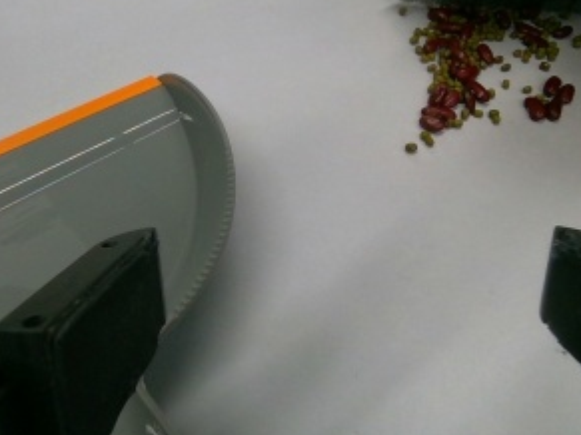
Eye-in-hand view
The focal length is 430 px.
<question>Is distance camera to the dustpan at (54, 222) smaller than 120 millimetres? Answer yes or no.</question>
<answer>No</answer>
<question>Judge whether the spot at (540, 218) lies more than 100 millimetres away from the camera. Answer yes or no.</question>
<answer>Yes</answer>
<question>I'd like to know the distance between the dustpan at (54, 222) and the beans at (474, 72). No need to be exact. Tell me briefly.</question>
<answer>About 220 millimetres apart.</answer>
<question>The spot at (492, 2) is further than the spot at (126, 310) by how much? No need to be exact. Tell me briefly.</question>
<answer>By about 185 millimetres.</answer>
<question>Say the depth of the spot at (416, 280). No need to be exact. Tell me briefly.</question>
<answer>170 millimetres.</answer>
